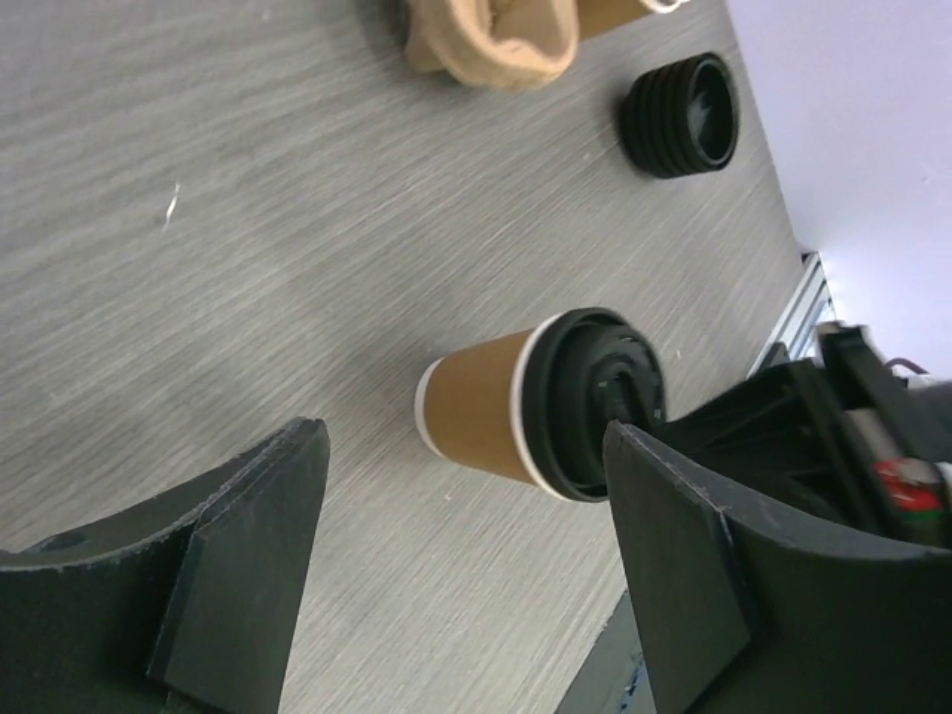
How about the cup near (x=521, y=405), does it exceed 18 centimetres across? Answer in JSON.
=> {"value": false}
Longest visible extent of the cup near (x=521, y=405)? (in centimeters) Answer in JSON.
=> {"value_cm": 11.4}
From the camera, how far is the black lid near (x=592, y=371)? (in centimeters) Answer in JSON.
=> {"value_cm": 24.5}
